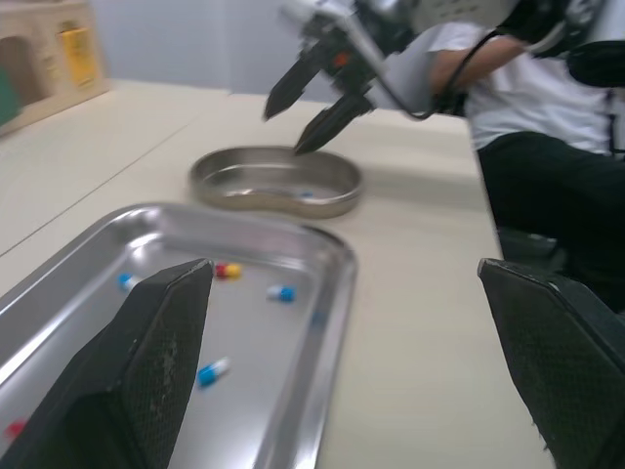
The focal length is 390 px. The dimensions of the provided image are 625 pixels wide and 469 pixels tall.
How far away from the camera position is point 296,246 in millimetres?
312

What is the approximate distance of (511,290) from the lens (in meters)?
0.087

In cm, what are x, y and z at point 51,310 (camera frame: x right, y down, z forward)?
(-17.0, 4.7, 24.5)

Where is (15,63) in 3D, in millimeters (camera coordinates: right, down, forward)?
(-373, -216, 471)

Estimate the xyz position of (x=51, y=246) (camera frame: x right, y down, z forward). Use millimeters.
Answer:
(-215, 8, 309)

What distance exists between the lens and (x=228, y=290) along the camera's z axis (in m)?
0.278

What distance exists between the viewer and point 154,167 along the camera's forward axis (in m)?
0.423

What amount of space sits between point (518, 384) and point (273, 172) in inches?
14.15

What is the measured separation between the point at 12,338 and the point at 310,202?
23.2 centimetres

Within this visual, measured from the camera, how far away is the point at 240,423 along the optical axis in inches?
7.90

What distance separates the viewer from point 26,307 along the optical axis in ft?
0.760

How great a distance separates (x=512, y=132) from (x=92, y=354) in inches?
39.03

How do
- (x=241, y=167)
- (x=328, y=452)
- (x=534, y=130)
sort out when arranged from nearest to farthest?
(x=328, y=452)
(x=241, y=167)
(x=534, y=130)

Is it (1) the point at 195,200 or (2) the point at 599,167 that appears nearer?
(1) the point at 195,200

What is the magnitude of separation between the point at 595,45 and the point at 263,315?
1.093 feet

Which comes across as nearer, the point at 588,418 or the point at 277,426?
the point at 588,418

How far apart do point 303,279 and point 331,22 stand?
201 millimetres

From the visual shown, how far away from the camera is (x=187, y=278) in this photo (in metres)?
0.082

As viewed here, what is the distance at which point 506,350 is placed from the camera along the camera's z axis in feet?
0.293

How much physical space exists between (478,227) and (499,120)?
0.751 m

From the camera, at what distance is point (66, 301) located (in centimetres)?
25.5

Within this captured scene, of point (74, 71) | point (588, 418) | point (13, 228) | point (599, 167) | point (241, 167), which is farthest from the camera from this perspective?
point (599, 167)

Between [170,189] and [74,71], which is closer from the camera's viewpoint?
[170,189]
